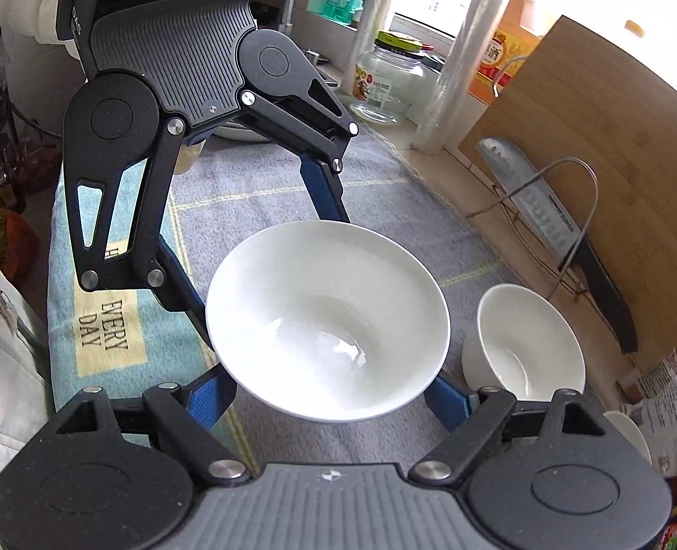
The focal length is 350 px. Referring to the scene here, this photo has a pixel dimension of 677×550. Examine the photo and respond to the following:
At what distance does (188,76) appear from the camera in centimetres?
12.5

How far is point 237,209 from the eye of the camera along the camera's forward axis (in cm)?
31.7

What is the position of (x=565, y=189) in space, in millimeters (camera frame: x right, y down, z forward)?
(244, -94, 311)

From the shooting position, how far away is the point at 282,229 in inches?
6.60

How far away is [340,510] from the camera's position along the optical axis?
1.77 inches

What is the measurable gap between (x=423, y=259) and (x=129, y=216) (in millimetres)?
283

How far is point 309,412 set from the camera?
11.3cm

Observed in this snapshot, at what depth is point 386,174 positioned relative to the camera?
0.42 metres

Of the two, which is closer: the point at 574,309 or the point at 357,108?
the point at 574,309

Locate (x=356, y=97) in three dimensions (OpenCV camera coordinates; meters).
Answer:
(0.031, -0.297, 0.531)

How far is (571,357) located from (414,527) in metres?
0.27

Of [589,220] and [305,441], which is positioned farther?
[589,220]

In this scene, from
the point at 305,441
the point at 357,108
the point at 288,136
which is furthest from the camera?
the point at 357,108

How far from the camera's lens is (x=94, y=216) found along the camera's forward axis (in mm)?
265

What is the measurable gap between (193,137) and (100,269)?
2.75 inches

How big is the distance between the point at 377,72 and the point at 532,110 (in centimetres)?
24.8

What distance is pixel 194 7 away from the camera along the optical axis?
117 mm

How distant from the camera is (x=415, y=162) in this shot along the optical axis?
475mm

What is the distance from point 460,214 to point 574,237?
14.7 cm

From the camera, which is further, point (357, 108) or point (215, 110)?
point (357, 108)

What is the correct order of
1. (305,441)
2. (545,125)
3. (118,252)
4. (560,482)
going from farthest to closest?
1. (545,125)
2. (118,252)
3. (305,441)
4. (560,482)

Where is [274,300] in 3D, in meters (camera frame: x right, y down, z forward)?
(-0.031, 0.012, 0.166)

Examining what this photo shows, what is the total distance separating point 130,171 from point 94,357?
219 mm
